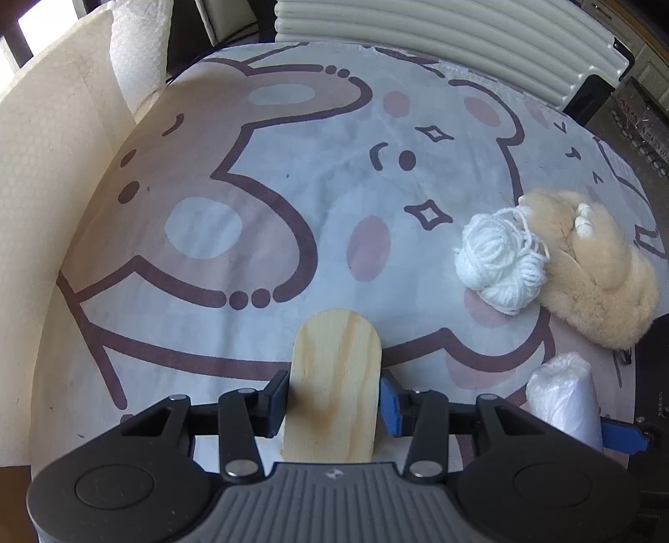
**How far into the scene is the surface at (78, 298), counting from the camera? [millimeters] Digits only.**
188

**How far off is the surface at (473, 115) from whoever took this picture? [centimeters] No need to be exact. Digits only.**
27

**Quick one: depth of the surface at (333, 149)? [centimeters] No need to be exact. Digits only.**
23

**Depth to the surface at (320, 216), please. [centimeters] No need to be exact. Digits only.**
21

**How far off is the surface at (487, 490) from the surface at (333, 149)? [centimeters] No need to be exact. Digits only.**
25

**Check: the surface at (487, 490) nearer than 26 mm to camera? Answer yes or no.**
no

